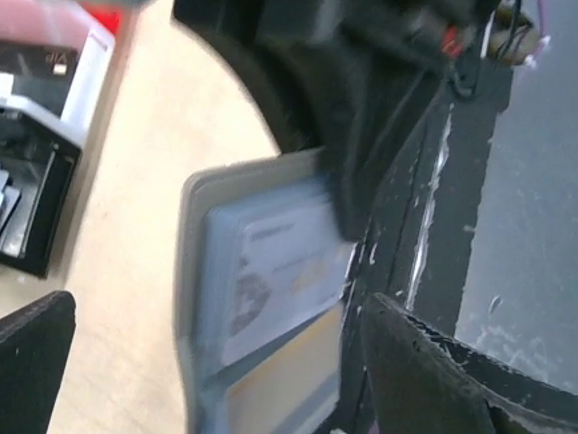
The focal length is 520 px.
(1) Give me the range from the camera to the black bin at column 44, row 245. Answer in a sentence.
Solution: It's about 15.9 in away.
(2) How far from the camera would you say point column 447, row 425 is? Tell me briefly.
Solution: Around 3.6 in.
(3) Now find how far the holder at column 215, row 429 is from the pale credit card at column 282, row 258. Answer in a sentence.
Solution: I get 2.5 in.
(4) Of point column 156, row 259 and the pale credit card at column 282, row 258, which lies nearer to the camera? Answer in a sentence.
Solution: The pale credit card at column 282, row 258 is nearer the lens.
(5) Tell me the distance from the camera to the holder at column 215, row 429. Tell me briefly.
Solution: Maybe 7.1 in.
(6) Give an estimate of the distance between the black bin at column 44, row 245 and point column 561, row 250. Tell me briefly.
Solution: Just about 19.0 in.
